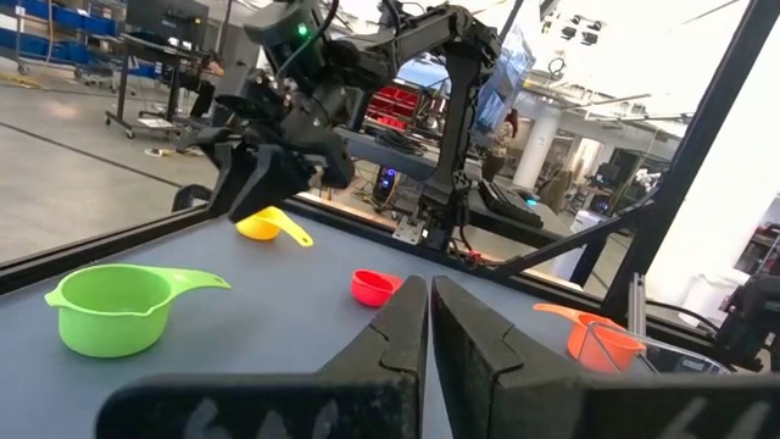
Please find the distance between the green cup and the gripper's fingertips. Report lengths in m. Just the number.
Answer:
0.353
